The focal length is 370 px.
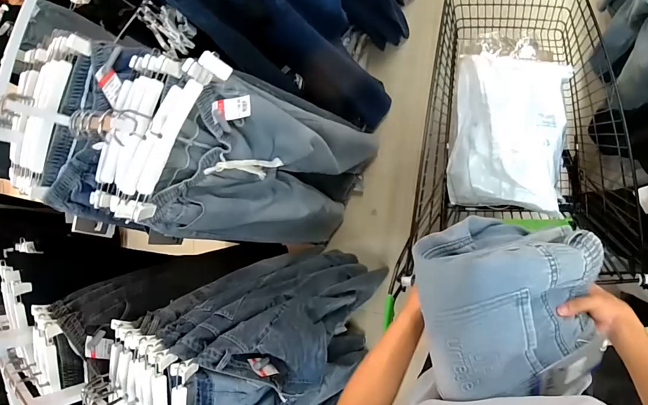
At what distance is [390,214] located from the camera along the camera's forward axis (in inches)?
61.86

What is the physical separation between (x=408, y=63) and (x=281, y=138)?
946 millimetres

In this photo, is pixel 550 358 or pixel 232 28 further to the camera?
pixel 232 28

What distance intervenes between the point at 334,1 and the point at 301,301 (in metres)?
0.792

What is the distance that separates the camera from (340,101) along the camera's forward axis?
55.57 inches

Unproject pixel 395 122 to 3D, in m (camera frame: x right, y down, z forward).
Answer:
(0.307, -0.348, 1.543)

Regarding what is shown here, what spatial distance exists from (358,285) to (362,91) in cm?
72.5

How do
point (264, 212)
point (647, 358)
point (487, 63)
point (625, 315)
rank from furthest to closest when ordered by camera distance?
point (264, 212) > point (487, 63) > point (625, 315) > point (647, 358)

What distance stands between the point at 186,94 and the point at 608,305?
697mm

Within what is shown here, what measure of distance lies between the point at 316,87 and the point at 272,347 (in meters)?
0.998

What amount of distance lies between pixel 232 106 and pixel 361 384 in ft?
1.870

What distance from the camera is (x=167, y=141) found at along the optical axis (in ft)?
1.804

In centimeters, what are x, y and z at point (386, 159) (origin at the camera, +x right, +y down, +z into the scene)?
(26.8, -18.5, 155.5)

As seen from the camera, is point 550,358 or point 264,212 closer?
point 550,358

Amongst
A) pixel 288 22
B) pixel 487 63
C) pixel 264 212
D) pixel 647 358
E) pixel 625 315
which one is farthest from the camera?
pixel 264 212

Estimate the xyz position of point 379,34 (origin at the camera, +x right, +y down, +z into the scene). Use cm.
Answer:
(21.1, -73.8, 147.5)

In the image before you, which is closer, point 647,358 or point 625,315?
point 647,358

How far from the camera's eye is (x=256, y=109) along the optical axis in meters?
0.786

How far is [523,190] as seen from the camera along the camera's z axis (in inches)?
32.90

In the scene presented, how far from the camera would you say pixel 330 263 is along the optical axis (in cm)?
131.7

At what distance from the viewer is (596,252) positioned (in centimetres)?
34.7

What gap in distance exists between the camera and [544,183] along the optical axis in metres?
0.803

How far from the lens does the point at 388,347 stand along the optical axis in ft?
1.423
